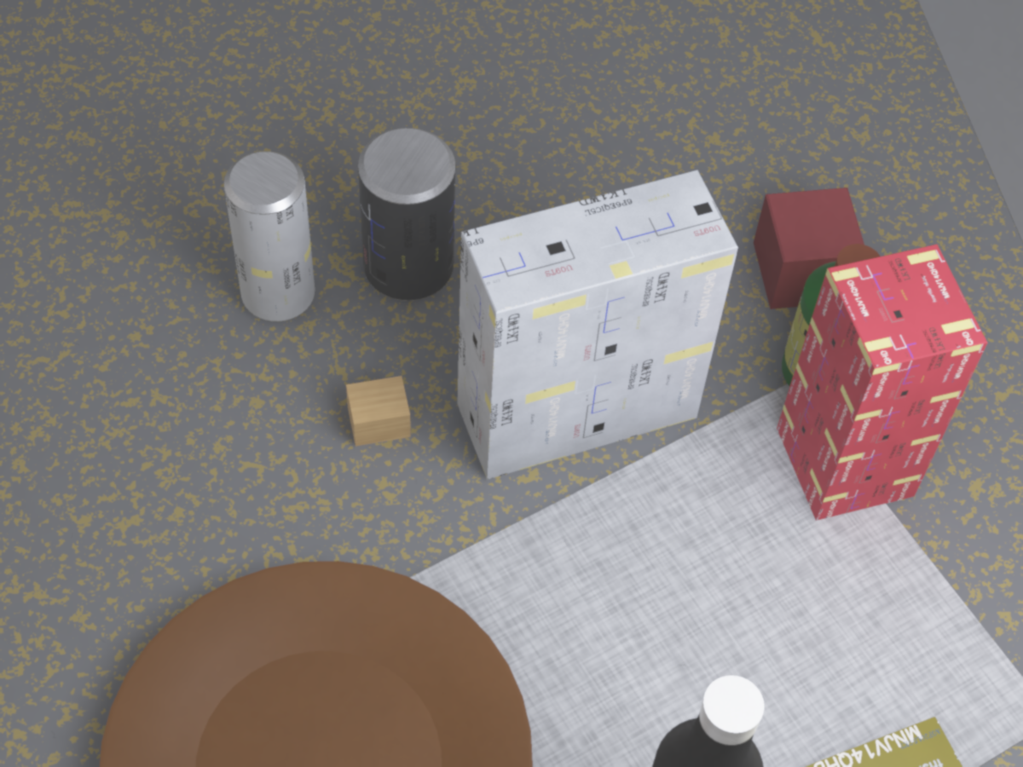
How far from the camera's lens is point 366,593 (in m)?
1.151

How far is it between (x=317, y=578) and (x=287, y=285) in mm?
217

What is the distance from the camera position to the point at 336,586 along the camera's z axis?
115.3 centimetres

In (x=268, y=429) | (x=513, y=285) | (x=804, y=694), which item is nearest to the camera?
(x=513, y=285)

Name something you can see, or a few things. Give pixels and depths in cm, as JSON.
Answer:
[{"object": "cube", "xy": [801, 239], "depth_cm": 126.5}, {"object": "can", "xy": [270, 234], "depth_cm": 119.2}]

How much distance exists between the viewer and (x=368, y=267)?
1.284 m

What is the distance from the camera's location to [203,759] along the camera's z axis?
1.101 meters

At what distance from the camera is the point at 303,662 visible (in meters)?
1.137

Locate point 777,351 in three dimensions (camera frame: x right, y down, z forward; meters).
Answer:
(0.191, -0.023, 1.286)

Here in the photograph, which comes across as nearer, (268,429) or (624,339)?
(624,339)

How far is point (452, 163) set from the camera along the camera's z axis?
121.4cm

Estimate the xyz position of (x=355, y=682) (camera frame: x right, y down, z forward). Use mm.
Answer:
(-98, 189, 1132)

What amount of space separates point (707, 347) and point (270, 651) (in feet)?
1.130

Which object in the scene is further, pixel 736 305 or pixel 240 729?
pixel 736 305

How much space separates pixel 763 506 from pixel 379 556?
0.262m

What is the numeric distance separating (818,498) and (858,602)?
0.073m

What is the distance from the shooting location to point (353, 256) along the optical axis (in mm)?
1317

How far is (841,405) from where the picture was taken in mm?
1114
